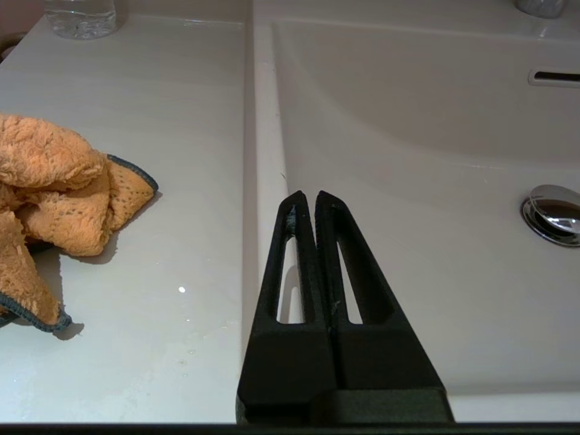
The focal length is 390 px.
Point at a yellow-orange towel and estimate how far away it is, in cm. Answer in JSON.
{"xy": [5, 206], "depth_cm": 20.1}
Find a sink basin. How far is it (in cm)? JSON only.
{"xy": [433, 157], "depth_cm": 40.7}
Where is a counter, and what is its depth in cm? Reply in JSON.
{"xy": [149, 151], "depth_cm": 29.8}
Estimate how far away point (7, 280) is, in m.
0.174
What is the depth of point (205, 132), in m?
0.321
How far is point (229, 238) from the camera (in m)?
0.252
